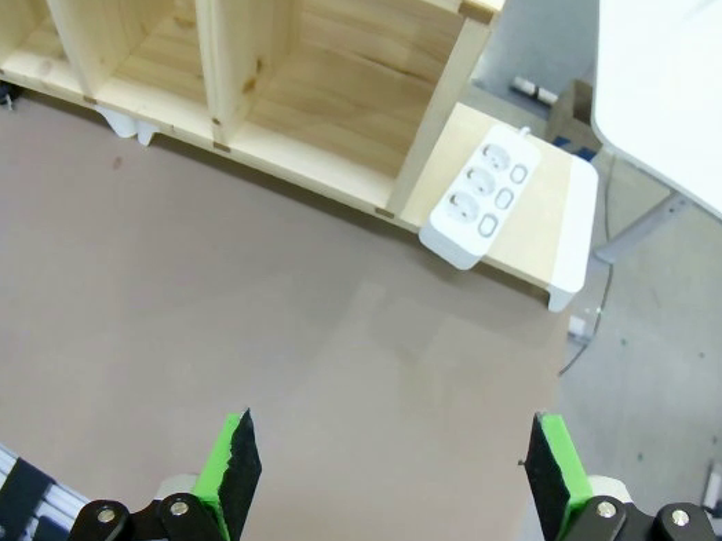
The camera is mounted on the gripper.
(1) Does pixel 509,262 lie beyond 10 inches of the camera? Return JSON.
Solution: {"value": true}
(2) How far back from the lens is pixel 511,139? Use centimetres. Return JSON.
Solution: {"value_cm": 55.0}
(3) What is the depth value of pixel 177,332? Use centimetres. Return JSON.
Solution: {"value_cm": 50.1}
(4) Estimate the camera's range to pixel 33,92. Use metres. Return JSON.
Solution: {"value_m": 0.581}
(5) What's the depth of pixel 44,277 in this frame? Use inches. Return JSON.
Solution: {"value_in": 19.5}
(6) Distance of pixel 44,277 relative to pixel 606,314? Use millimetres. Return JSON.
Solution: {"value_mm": 1685}
